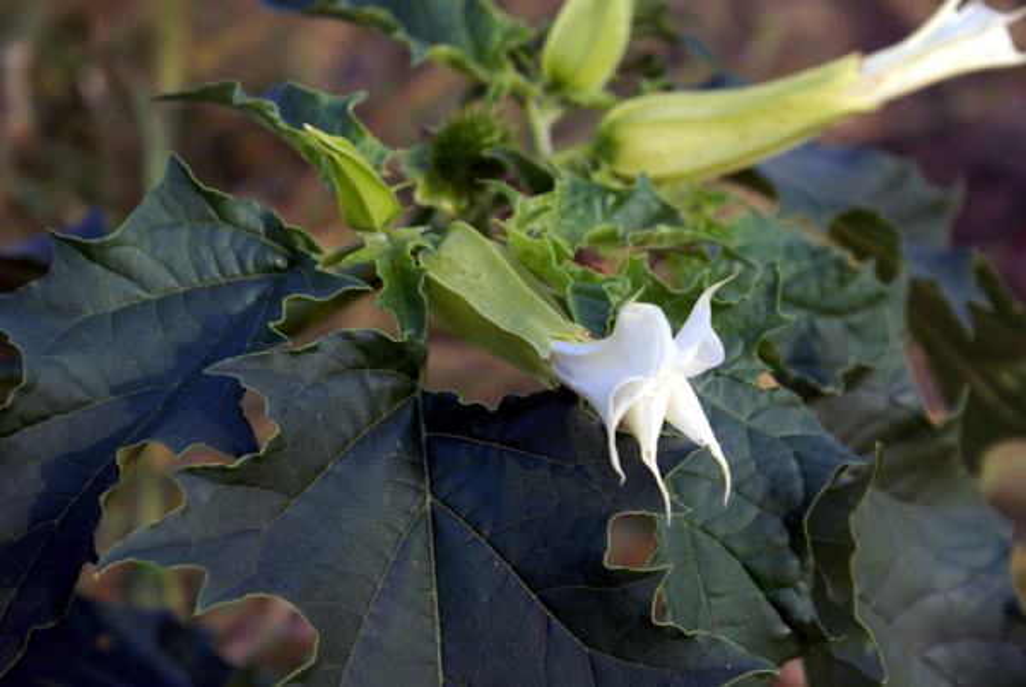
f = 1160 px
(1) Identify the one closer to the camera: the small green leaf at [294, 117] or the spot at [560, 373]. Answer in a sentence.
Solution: Of the small green leaf at [294, 117] and the spot at [560, 373], the one in front from the camera's view is the spot at [560, 373].
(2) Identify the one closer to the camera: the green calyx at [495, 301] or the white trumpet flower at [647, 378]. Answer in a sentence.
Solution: Of the green calyx at [495, 301] and the white trumpet flower at [647, 378], the one in front from the camera's view is the white trumpet flower.
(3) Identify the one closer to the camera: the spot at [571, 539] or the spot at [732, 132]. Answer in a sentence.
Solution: Of the spot at [571, 539] and the spot at [732, 132], the one in front from the camera's view is the spot at [571, 539].
